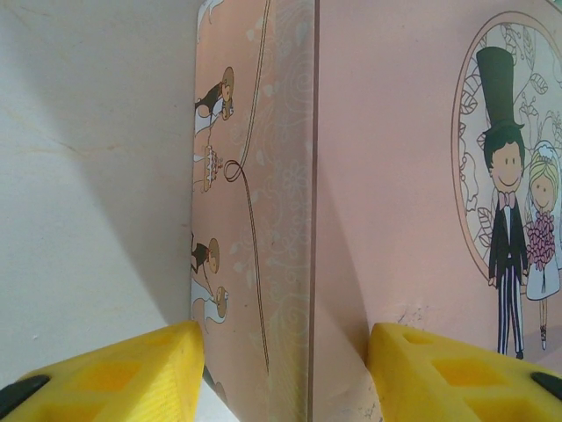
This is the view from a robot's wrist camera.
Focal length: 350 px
The direct distance between the pink tin at x=395, y=176 and pixel x=178, y=110 works out to 0.094 m.
The depth of the pink tin at x=395, y=176 is 0.103 m.
The camera's distance to pixel x=471, y=173 comes out to 0.124 m.
Of pixel x=337, y=389 and pixel x=178, y=110, nearest the camera position is pixel x=337, y=389.
